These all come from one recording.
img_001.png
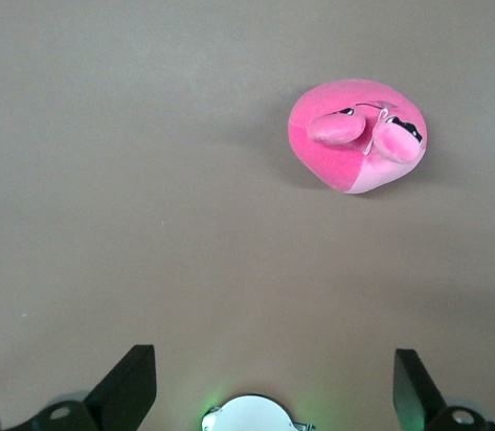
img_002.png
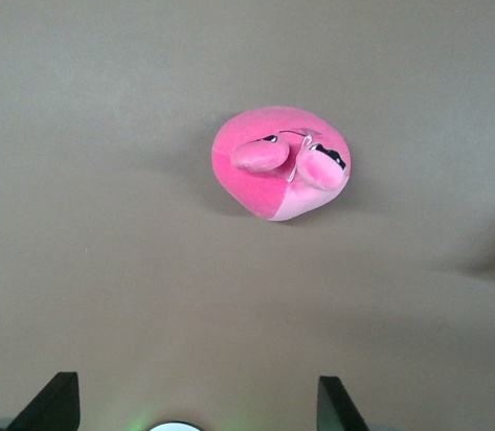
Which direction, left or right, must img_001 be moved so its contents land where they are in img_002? left
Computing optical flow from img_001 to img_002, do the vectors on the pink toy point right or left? left
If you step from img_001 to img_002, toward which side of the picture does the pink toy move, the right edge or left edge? left edge
